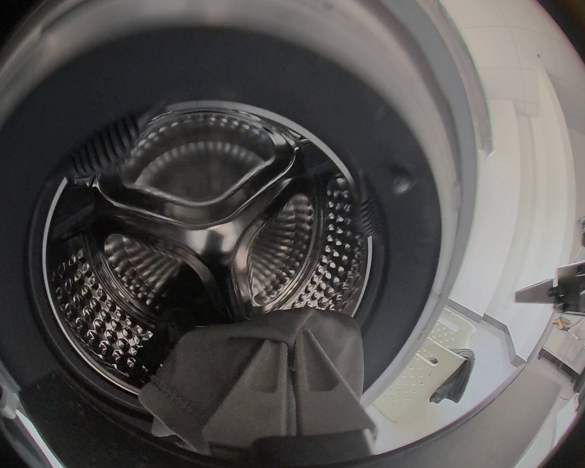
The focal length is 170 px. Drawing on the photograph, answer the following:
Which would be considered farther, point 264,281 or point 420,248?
point 264,281

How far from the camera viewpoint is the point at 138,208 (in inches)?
8.63

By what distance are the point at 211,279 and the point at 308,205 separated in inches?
10.44

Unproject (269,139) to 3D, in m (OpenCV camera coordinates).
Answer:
(-0.045, -0.190, 0.311)

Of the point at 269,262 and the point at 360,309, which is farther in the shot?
the point at 269,262

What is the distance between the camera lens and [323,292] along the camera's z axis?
1.201 feet

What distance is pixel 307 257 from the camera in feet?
1.406

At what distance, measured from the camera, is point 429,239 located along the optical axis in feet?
0.316

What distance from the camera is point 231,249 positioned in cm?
29.4

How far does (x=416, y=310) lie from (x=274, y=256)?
32.4 centimetres

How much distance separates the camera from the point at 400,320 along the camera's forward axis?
135 millimetres

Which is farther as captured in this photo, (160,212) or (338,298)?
(338,298)

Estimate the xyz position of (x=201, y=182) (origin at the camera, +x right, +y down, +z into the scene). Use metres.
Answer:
(-0.155, -0.090, 0.263)

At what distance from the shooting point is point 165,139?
22.2 centimetres

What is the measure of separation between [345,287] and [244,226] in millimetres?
227

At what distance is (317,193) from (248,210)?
16.4 cm

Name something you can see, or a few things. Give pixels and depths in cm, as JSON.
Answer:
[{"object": "drum", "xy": [202, 229], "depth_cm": 26.1}]

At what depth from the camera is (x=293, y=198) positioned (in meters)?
0.370
